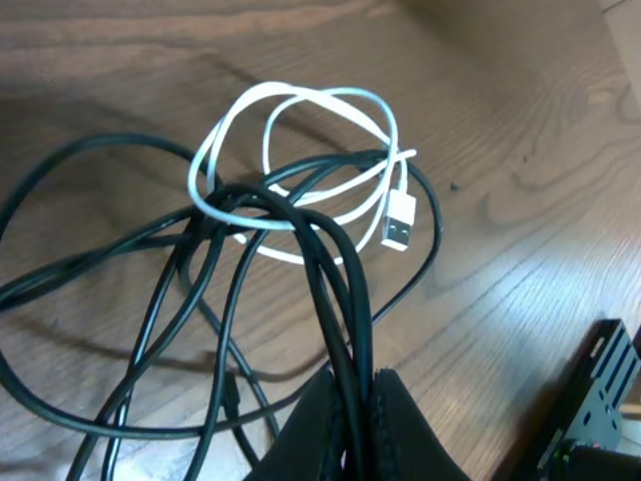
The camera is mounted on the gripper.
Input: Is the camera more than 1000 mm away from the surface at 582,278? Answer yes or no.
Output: no
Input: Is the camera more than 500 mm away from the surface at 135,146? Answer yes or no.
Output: no
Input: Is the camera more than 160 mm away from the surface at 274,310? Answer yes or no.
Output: yes
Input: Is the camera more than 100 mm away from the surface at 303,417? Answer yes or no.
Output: no
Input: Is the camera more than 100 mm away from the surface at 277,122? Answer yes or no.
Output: yes
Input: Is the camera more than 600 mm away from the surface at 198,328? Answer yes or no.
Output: no
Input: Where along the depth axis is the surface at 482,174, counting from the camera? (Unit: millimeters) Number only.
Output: 397
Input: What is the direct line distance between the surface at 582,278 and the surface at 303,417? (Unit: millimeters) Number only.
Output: 493
